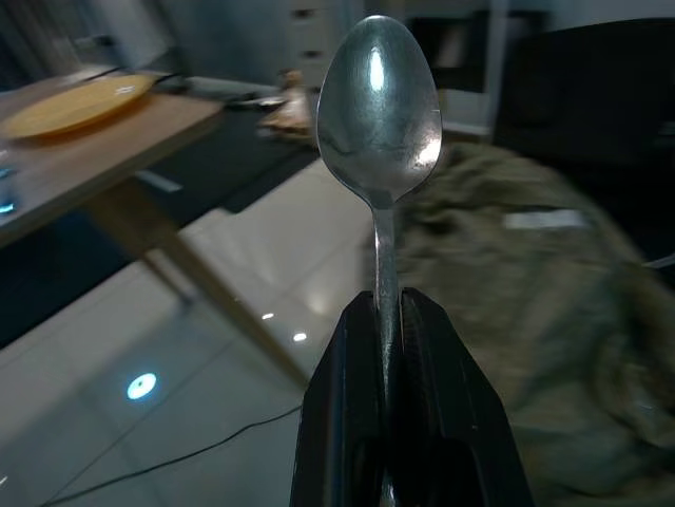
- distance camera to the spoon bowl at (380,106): 13.1 centimetres
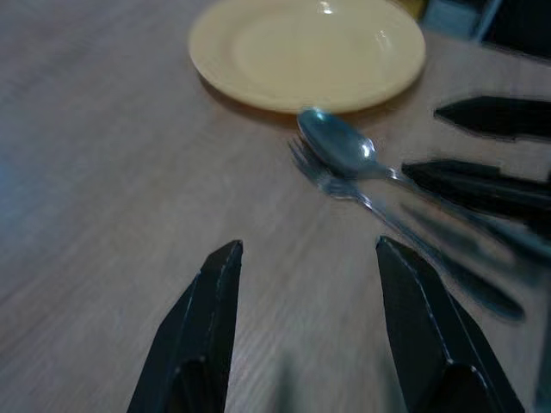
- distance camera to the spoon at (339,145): 23.5 centimetres
